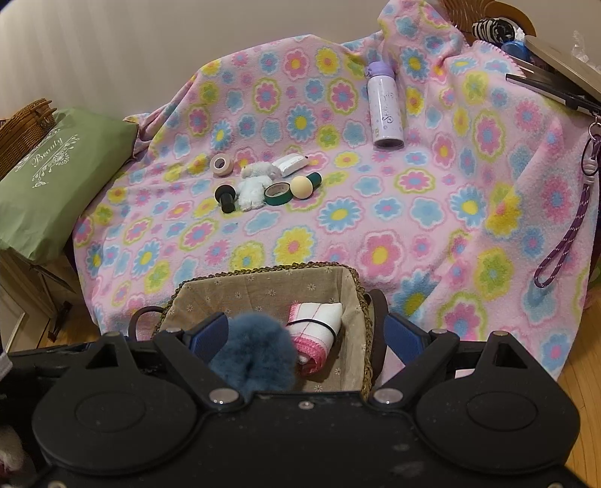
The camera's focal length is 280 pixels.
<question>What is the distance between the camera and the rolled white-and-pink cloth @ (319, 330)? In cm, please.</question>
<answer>The depth is 27.9 cm.</answer>
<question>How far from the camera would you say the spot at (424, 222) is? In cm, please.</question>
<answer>Depth: 34.5 cm.</answer>
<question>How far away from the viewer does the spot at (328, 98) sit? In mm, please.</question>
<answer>Estimated at 537 mm.</answer>
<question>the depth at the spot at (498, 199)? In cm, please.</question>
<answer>Looks like 28.5 cm.</answer>
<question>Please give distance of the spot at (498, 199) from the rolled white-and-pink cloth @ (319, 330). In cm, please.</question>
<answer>The distance is about 26.5 cm.</answer>
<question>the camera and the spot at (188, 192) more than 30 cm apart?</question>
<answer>yep</answer>
